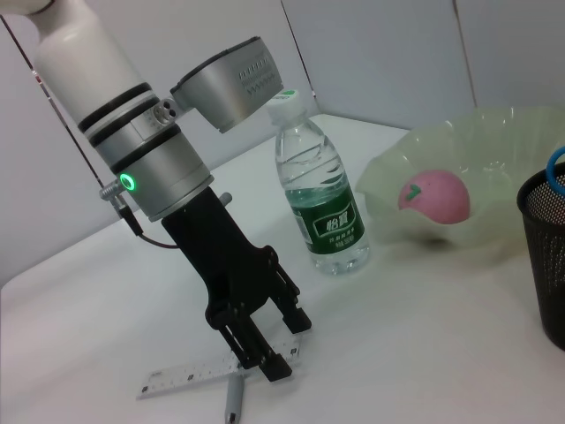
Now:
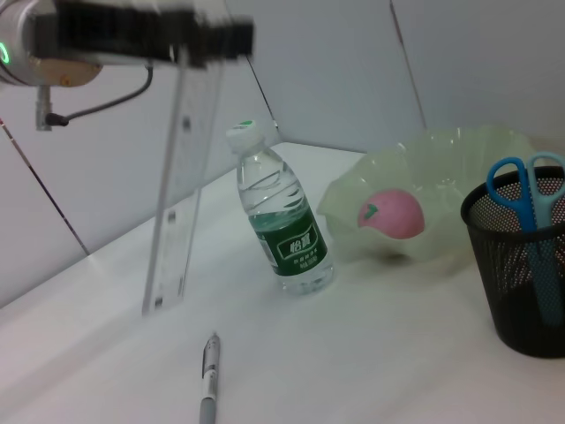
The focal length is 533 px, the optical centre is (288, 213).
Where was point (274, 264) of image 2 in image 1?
[309, 241]
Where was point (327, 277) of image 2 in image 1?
[362, 258]
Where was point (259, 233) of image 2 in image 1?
[295, 209]
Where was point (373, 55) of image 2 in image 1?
[425, 25]
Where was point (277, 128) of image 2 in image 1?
[315, 98]
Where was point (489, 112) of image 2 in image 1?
[548, 92]
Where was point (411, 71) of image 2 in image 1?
[466, 44]
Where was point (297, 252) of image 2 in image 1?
[333, 230]
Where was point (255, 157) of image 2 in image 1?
[295, 129]
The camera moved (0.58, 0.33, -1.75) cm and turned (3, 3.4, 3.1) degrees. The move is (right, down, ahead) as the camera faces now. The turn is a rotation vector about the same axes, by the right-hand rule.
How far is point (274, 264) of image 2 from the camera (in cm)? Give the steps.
Same point in image 1: (309, 241)
Lens distortion: small
Corrected for the turn = (309, 241) rotated by (-3, -3.4, -3.1) degrees = (280, 269)
Disparity in x = 280 - 274 = 6 px, too small to triangulate
Depth ≈ 52.7 cm
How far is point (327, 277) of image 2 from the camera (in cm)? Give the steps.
Same point in image 1: (362, 258)
Lens distortion: small
Corrected for the turn = (362, 258) rotated by (-3, -3.4, -3.1) degrees = (333, 283)
Disparity in x = 333 - 327 = 6 px, too small to triangulate
Depth ≈ 53.7 cm
